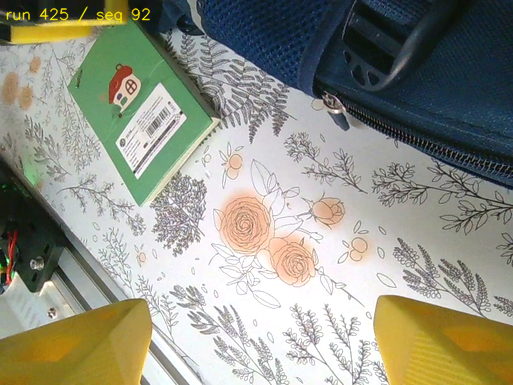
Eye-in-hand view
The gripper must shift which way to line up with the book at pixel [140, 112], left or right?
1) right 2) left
2
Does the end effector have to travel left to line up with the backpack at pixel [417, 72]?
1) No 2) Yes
1
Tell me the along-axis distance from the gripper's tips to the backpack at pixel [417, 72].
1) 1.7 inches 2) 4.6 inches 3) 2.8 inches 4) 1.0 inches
1
